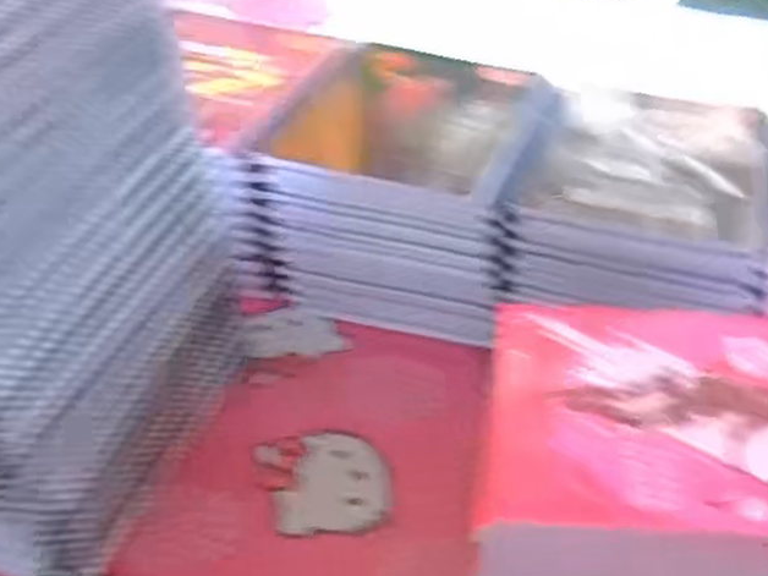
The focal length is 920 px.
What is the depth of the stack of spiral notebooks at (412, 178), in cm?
66.6
